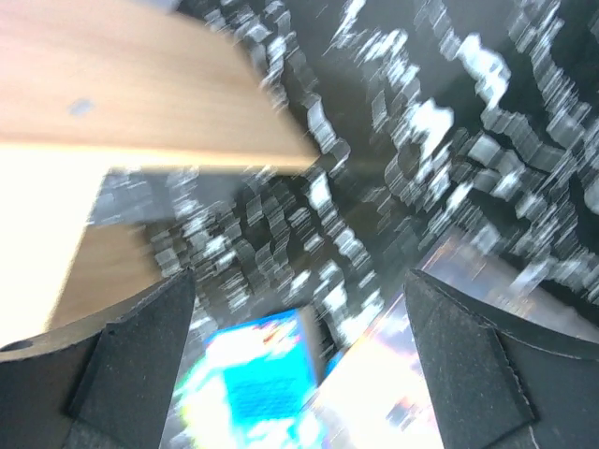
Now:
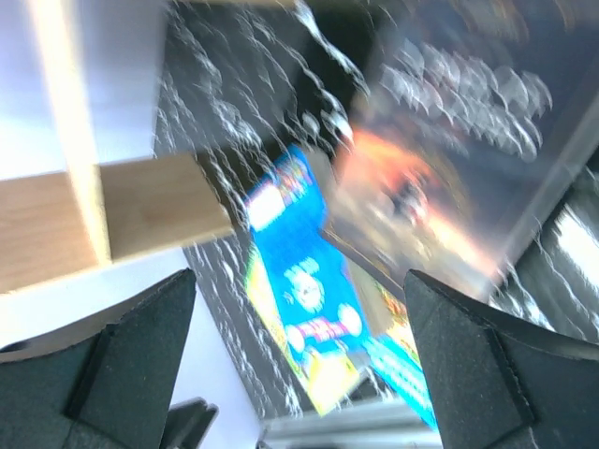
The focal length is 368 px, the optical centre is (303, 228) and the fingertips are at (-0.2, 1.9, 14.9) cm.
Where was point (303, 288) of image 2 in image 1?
[273, 439]
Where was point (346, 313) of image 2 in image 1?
out of view
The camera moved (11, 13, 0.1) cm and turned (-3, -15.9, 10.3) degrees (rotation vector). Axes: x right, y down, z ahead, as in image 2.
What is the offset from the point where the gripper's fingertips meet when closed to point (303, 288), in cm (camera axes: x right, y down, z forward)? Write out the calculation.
In image 1: (273, 439)
Lens distortion: small
With the camera's turn undone = (273, 439) rotated by (3, 15.9, -10.3) degrees = (412, 413)
Parallax in y = 413 - 288 = 125 px
Pixels from centre = 413 - 228 = 185 px
Depth = (focal length * move down - pixels from centre * move ahead) / parallax = (368 * 13 - 185 * 0.1) / 125 = (4784 - 18.5) / 125 = 4765.5 / 125 = 38.1 cm
Right of the camera = (x - centre x) * depth / focal length = (303 - 303) * 38.1 / 368 = 0.0 cm
Down from the camera = (y - centre y) * depth / focal length = (288 - 228) * 38.1 / 368 = 6.2 cm
Offset = (right, down, depth) - fingertips = (0.0, 6.2, 38.1) - (-0.2, 1.9, 14.9) = (0.2, 4.3, 23.2) cm
Between the fingers? no
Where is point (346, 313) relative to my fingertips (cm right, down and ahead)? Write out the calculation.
In image 1: out of view, so can't triangulate
Estimated depth ~ 33.1 cm
Right of the camera = (x - centre x) * depth / focal length = (346 - 303) * 33.1 / 368 = 3.9 cm
Down from the camera = (y - centre y) * depth / focal length = (313 - 228) * 33.1 / 368 = 7.6 cm
Offset = (right, down, depth) - fingertips = (3.9, 7.6, 33.1) - (-0.2, 1.9, 14.9) = (4.1, 5.7, 18.2) cm
Between the fingers? no
